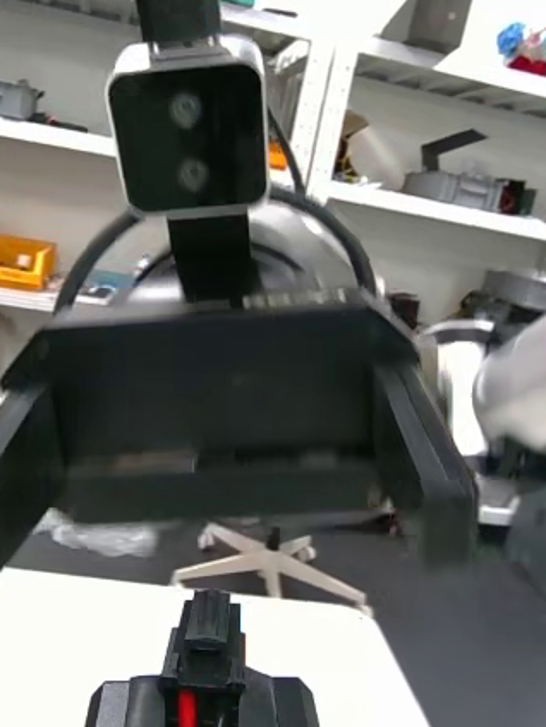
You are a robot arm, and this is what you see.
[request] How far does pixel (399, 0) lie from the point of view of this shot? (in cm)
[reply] 299.2 centimeters.
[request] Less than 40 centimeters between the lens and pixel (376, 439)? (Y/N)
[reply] Y.
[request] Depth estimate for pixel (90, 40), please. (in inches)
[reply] I'd say 107.6 inches.
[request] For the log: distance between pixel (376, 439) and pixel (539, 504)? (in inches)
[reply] Around 117.7 inches, point to point.
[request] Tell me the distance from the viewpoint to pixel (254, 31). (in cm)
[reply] It's 249.5 centimeters away.
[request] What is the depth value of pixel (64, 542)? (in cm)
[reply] Pixel (64, 542) sits about 230.2 centimeters away.
